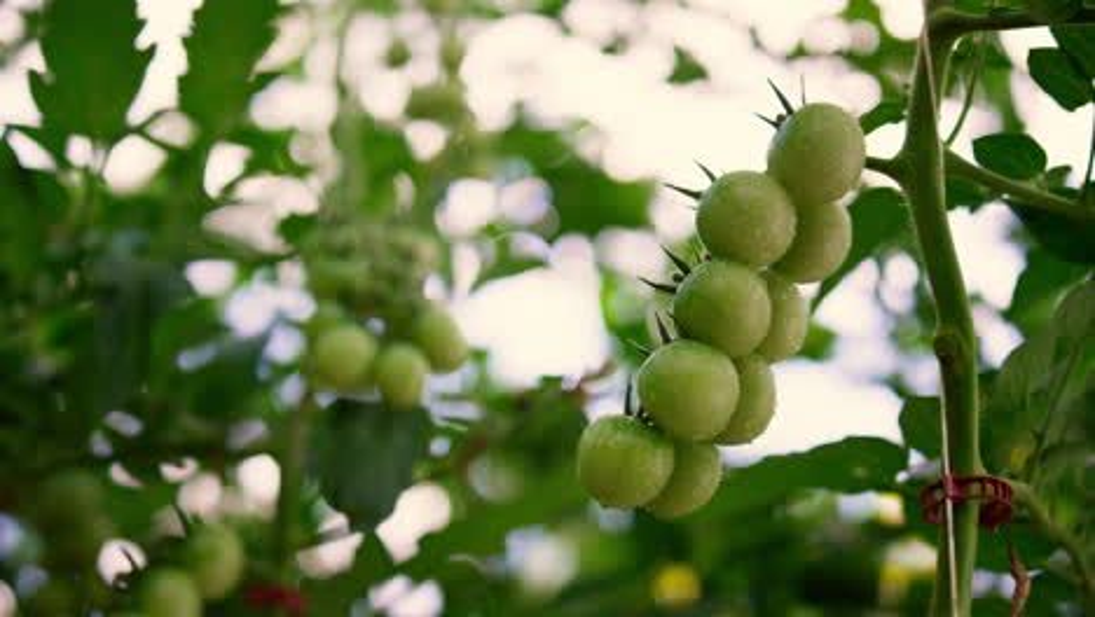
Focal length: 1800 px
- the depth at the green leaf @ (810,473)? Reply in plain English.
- Looks like 562 mm.
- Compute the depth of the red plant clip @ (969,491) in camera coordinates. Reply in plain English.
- 439 mm or so.
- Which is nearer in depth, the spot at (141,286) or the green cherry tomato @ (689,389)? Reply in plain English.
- Should be the green cherry tomato @ (689,389).
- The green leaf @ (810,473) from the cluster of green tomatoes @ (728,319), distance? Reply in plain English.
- I get 116 mm.
